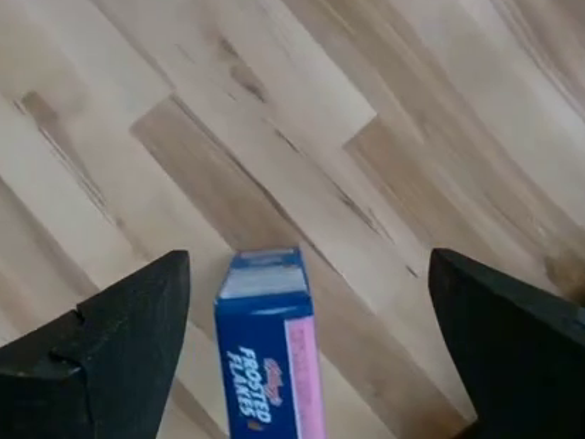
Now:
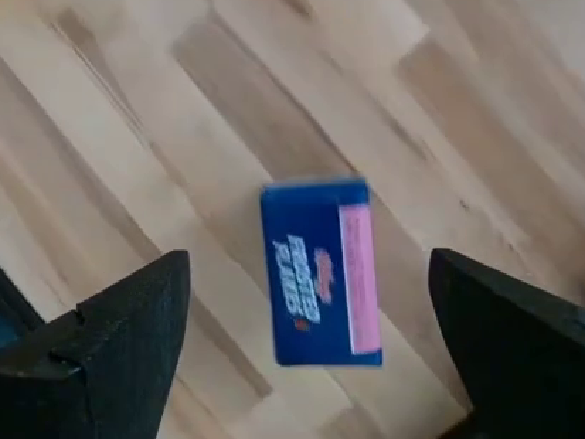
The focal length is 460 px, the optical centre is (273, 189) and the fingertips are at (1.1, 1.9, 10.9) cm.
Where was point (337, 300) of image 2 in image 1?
[286, 403]
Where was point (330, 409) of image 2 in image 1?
out of view
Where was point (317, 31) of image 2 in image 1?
[273, 112]
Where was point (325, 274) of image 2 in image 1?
[274, 380]
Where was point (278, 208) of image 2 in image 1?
[230, 320]
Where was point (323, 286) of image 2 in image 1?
[272, 391]
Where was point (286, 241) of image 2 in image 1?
[239, 352]
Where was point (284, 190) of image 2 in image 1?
[236, 299]
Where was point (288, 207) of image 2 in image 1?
[239, 320]
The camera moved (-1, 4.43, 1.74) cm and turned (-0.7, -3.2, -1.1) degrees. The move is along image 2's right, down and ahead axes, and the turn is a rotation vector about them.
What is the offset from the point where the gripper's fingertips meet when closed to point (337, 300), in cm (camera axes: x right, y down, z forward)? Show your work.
In image 1: (286, 403)
Lens distortion: small
Without the rotation = (286, 403) rotated by (0.7, 3.2, 1.1) degrees = (308, 397)
Shift in y = 397 - 300 = 97 px
Pixels from centre = 397 - 189 = 208 px
Depth = (focal length * move down - pixels from centre * move ahead) / shift = (460 * 4.43 - 208 * 1.74) / 97 = (2037.8 - 361.92) / 97 = 1675.88 / 97 = 17.3 cm
Right of the camera = (x - centre x) * depth / focal length = (337 - 273) * 17.3 / 460 = 2.4 cm
Down from the camera = (y - centre y) * depth / focal length = (300 - 189) * 17.3 / 460 = 4.2 cm
From the fingertips = (right, down, depth) - fingertips = (2.4, 4.2, 17.3) - (1.1, 1.9, 10.9) = (1.3, 2.3, 6.4) cm
Between the fingers? no
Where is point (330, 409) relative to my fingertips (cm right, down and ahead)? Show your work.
In image 1: out of view, so can't triangulate
Depth by eye ≈ 30.2 cm
Right of the camera ≈ 3.8 cm
Down from the camera ≈ 14.6 cm
From the fingertips = (right, down, depth) - fingertips = (3.8, 14.6, 30.2) - (1.1, 1.9, 10.9) = (2.7, 12.7, 19.3) cm
Between the fingers? no
